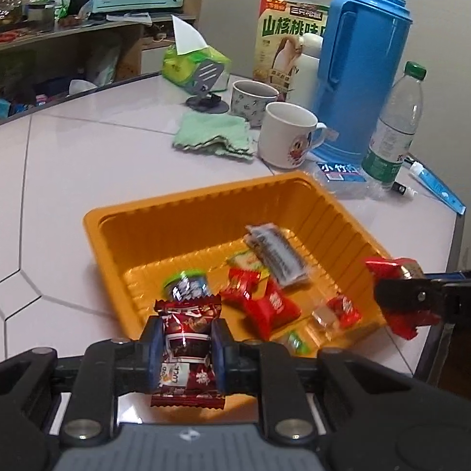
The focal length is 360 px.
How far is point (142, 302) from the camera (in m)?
0.34
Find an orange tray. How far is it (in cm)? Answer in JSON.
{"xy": [143, 242], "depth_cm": 36.3}
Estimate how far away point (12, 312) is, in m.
0.32
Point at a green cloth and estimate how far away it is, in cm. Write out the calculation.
Location: (223, 135)
Edges: (179, 128), (249, 138)
Span in pixels = sqrt((249 - 179)**2 + (138 - 128)**2) = 71 px
Physical span ~ 11.4 cm
Depth = focal length * physical span / span in pixels = 360 * 11.4 / 71 = 57.8 cm
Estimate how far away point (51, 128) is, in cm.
57.2
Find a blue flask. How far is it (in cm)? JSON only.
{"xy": [369, 22], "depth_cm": 43.1}
